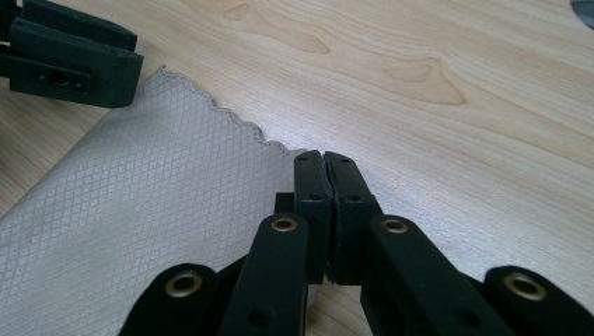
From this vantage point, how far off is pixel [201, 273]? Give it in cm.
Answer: Pixel [201, 273] lies at roughly 6.0 cm from the camera.
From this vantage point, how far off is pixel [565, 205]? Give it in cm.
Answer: Pixel [565, 205] lies at roughly 11.3 cm from the camera.
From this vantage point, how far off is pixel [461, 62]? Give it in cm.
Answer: Pixel [461, 62] lies at roughly 14.2 cm from the camera.
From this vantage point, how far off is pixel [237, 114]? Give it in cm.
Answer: Pixel [237, 114] lies at roughly 14.1 cm from the camera.
